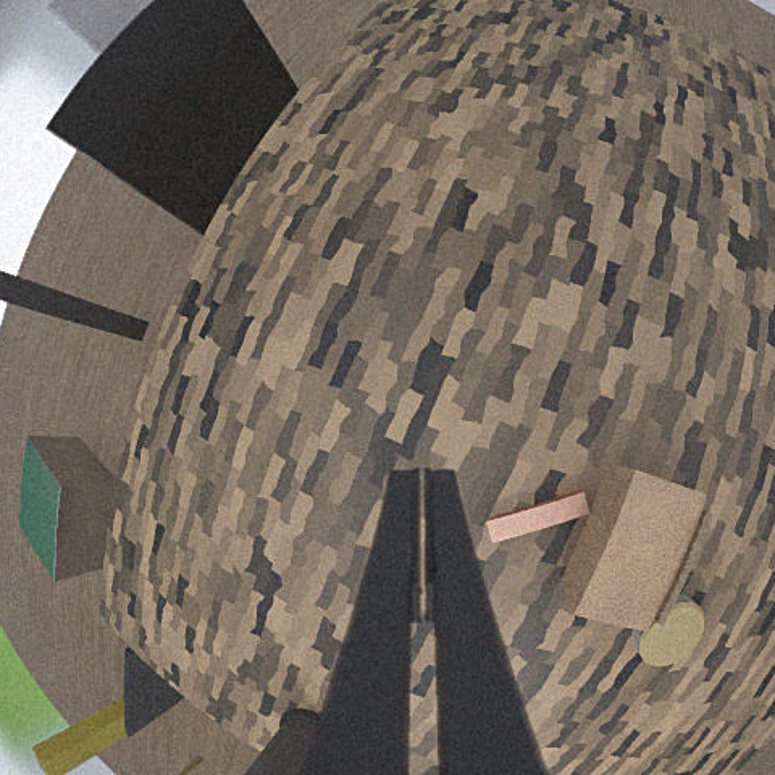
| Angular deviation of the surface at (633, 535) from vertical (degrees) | 90 deg |
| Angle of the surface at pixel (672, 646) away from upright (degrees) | 90 deg |
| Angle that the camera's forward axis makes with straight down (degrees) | 16 deg |
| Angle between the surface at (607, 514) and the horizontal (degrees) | 90 deg |
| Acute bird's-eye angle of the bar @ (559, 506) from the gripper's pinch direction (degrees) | 15 deg |
